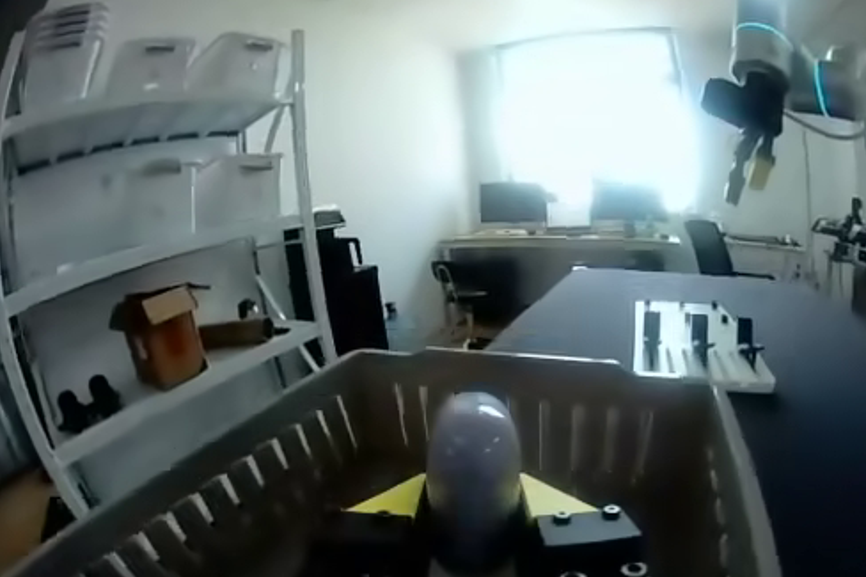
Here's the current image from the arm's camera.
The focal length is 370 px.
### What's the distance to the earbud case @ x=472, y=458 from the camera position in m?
0.091 m.

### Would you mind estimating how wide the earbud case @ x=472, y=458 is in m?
Approximately 0.025 m.

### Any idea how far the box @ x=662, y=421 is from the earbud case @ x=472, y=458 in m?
My estimate is 0.143 m.

